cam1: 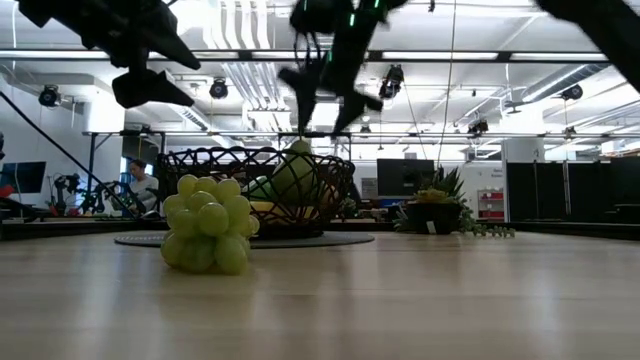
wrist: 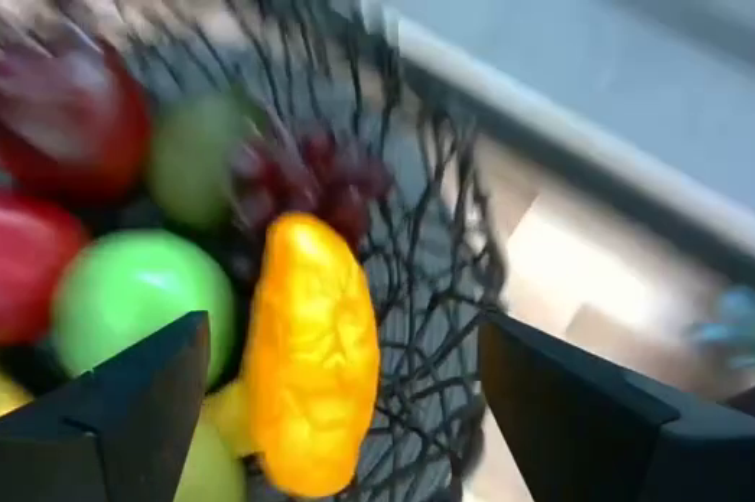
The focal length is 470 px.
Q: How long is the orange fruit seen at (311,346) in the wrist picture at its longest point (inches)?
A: Roughly 4.2 inches at its longest.
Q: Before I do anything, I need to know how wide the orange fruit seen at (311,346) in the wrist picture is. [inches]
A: Best guess: 2.1 inches.
